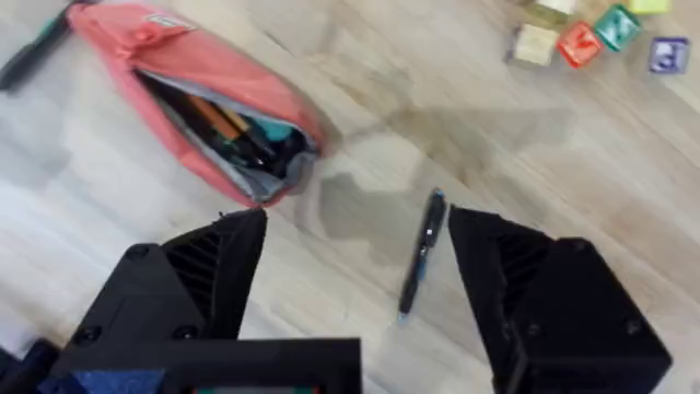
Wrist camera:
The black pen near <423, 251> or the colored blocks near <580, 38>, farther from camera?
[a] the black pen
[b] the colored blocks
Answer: a
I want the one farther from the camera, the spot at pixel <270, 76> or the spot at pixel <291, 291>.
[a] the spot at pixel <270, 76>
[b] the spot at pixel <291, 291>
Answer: b
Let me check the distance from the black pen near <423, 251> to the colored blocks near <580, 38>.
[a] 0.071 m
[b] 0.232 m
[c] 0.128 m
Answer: b
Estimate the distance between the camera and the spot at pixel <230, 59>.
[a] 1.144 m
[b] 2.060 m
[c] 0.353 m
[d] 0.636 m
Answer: c
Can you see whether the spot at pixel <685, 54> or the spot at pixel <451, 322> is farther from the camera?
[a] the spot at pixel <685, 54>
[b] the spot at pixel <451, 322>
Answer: b
